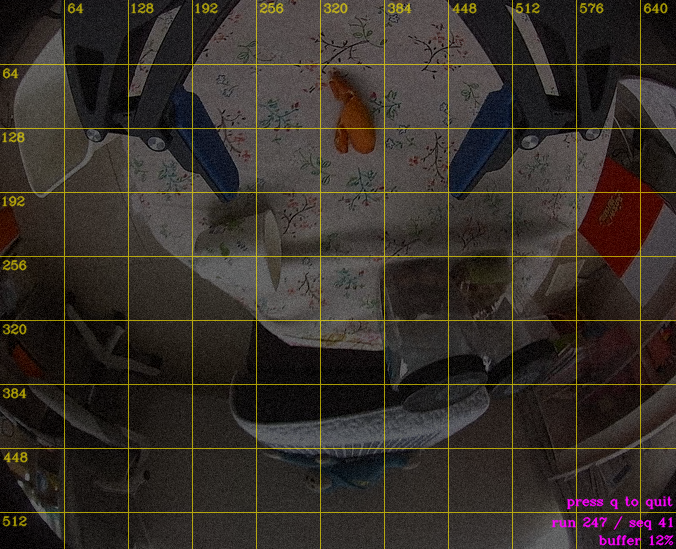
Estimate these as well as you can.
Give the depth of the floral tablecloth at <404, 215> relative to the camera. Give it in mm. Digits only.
270
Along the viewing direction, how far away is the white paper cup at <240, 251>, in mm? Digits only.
228
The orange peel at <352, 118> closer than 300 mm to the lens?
yes
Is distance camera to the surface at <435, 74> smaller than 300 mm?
yes
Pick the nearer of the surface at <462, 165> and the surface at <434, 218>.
surface at <462, 165>
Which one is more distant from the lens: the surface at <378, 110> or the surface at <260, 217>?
surface at <260, 217>
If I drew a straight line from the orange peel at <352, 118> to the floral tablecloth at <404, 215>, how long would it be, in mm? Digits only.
122
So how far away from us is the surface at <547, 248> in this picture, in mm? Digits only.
309
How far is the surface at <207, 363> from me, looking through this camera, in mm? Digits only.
968
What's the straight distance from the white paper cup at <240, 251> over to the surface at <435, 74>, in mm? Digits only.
242
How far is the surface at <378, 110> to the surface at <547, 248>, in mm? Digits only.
323
